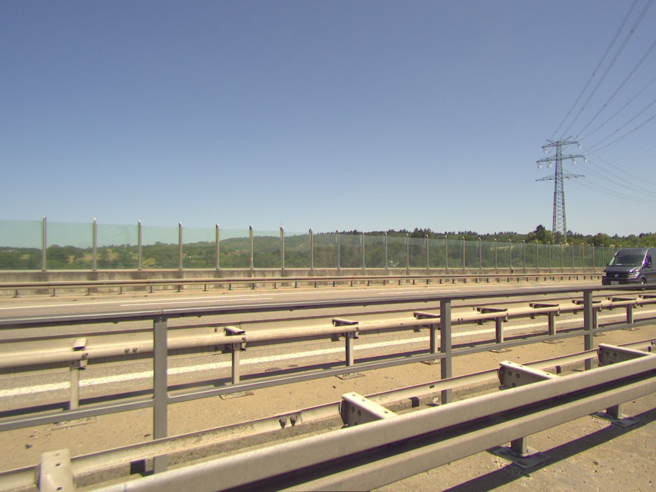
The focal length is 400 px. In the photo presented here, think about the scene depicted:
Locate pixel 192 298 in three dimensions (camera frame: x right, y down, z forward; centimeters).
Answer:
(-540, 203, 1633)

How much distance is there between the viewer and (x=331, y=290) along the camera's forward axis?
20577 mm

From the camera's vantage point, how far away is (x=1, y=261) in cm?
1857

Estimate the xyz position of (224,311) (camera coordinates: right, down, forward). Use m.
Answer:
(-2.96, 1.81, 11.66)

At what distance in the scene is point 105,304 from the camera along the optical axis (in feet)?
46.1

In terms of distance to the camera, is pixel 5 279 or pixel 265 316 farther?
pixel 5 279

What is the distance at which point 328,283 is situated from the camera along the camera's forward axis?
24.9m

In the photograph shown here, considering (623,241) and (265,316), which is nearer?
(265,316)

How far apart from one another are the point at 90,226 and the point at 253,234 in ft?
27.4

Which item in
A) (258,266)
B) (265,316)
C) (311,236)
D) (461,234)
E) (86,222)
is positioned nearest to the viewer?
(265,316)

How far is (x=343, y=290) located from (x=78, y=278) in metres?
12.5

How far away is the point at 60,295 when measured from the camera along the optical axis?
17930 mm

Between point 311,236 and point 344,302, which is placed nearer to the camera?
point 344,302

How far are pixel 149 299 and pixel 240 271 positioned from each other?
7.89 meters

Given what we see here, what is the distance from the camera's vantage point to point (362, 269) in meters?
28.0

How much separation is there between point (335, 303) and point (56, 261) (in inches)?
562

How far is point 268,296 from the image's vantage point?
1719cm

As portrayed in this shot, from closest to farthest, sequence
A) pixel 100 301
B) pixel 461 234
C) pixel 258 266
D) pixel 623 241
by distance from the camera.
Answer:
pixel 100 301
pixel 258 266
pixel 461 234
pixel 623 241

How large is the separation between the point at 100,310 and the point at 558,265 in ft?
133

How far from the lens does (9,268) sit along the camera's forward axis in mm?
18541

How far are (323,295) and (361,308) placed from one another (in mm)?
5160

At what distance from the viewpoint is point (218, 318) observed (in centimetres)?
1035

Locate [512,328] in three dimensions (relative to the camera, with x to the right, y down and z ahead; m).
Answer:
(3.81, 1.63, 8.21)
